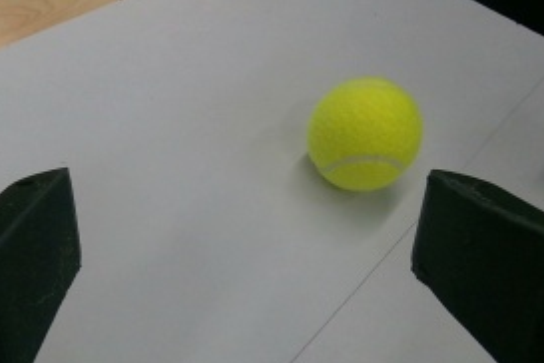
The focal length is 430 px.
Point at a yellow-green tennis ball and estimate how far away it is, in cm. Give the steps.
Pixel: (363, 128)
Edge pixels: (309, 134), (421, 134)
Span in the image = 421 − 309 = 112 px
Actual span ≈ 6.2 cm
Distance from the camera = focal length × actual span / span in the image = 430 × 6.2 / 112 = 23.8 cm
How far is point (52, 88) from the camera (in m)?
0.302
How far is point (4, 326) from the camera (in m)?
0.073
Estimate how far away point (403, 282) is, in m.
0.250
